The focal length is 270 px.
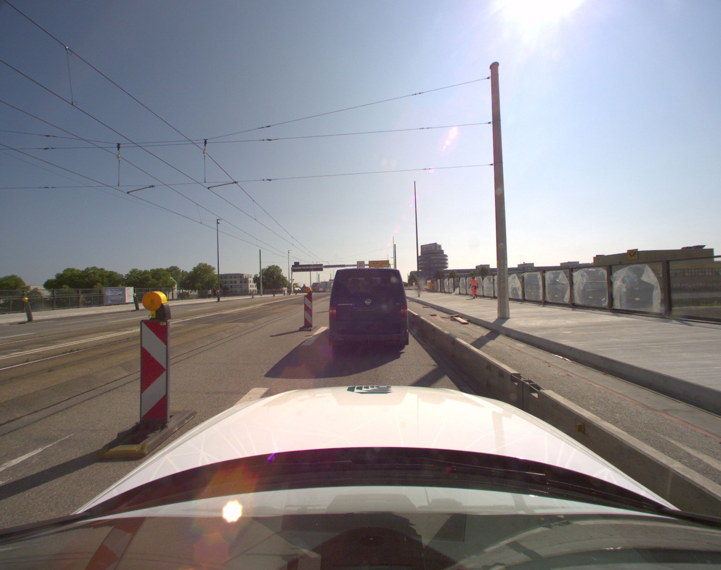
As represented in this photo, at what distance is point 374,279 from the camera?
5.99 metres

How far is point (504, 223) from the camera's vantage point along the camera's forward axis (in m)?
10.3

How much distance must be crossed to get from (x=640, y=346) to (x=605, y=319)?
161 inches

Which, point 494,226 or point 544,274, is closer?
point 494,226

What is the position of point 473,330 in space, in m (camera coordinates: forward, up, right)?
(8.85, -1.53, 3.53)

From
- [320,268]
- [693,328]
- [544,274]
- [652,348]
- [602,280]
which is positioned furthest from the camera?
[320,268]

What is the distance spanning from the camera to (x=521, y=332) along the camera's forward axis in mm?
7648

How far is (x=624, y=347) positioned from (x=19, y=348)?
44.2 feet

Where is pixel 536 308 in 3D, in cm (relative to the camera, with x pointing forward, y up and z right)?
(1239, -115, 786)

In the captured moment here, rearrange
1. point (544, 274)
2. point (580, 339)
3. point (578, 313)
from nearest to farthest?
1. point (580, 339)
2. point (578, 313)
3. point (544, 274)

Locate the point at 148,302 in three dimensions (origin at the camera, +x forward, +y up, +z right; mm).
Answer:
(33911, -2407, -27240)

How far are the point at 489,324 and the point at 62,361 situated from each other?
1117cm

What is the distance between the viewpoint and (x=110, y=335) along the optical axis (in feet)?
26.2

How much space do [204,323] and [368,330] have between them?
24.7 feet

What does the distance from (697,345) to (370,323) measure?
636 centimetres

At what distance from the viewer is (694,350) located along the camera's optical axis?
16.1 feet

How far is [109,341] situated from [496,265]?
12480 mm

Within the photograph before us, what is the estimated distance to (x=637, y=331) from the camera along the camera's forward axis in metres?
6.72

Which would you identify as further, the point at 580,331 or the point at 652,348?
the point at 580,331

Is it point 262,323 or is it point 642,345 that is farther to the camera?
point 262,323

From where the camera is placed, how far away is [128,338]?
7405 mm

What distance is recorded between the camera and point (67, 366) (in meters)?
4.73

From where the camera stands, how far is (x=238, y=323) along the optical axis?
9968mm
